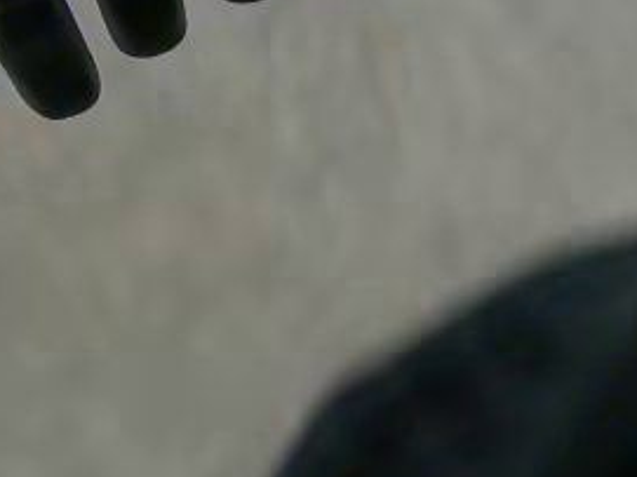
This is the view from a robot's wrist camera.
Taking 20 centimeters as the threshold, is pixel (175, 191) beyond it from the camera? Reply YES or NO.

YES.

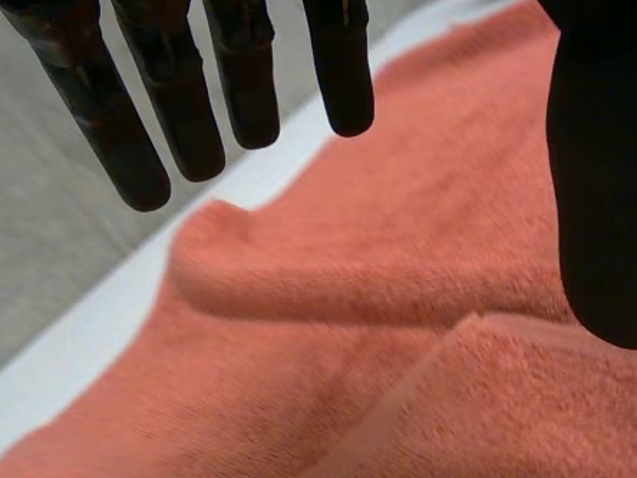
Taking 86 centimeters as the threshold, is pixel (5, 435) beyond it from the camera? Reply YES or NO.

NO.

